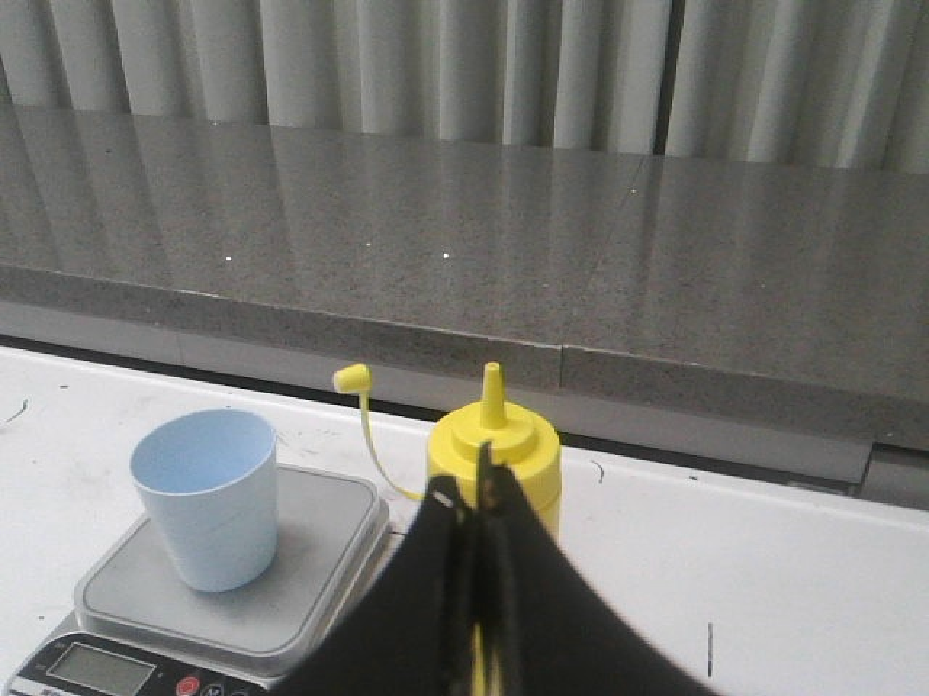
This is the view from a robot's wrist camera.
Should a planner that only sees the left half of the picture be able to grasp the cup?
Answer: Yes
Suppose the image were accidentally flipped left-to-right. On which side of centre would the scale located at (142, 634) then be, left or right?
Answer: Right
